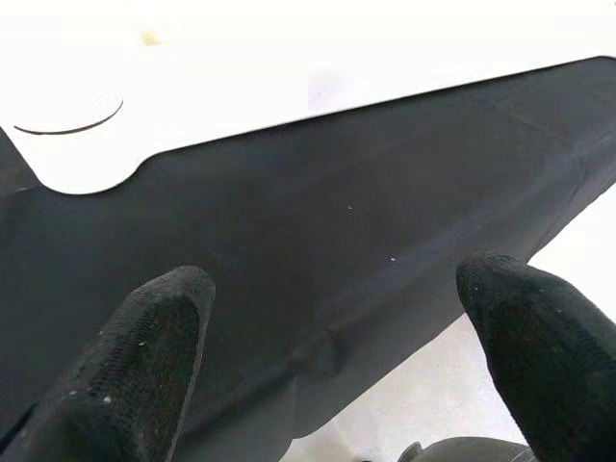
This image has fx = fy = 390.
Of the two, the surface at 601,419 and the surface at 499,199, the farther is the surface at 499,199.
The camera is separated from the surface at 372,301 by 20.1 cm.
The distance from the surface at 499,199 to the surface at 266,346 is 18.1 cm.
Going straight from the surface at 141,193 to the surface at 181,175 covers 2.5 cm.
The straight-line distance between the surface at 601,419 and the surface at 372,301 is 14.5 cm.
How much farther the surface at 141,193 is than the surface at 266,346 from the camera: 4.4 cm.
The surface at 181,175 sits 23.2 cm from the camera.
